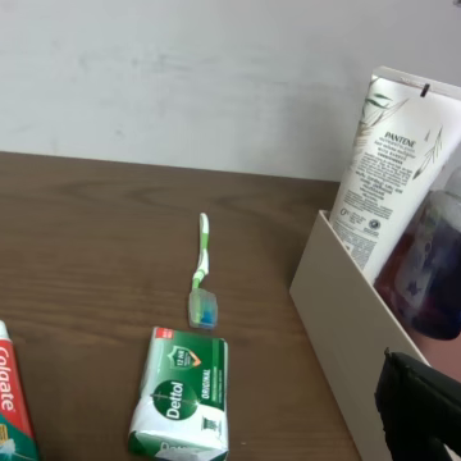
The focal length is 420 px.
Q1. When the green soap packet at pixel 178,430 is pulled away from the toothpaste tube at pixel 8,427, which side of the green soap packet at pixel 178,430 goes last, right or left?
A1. Left

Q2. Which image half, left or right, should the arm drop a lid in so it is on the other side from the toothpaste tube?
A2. Right

